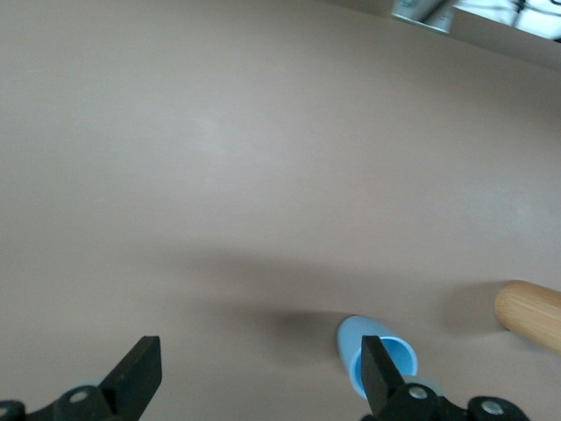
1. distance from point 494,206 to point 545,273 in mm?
143mm
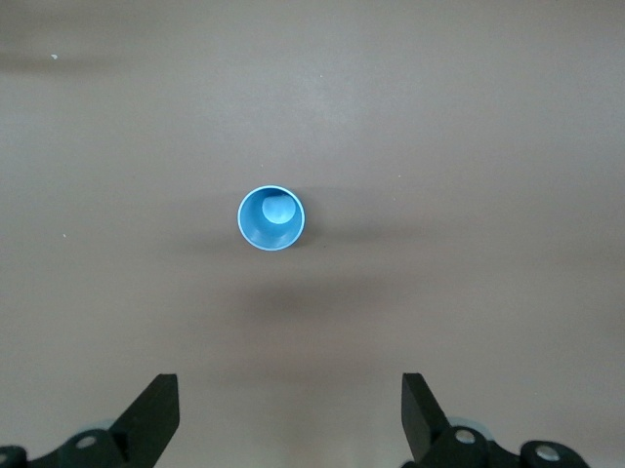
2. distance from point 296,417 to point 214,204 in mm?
376mm
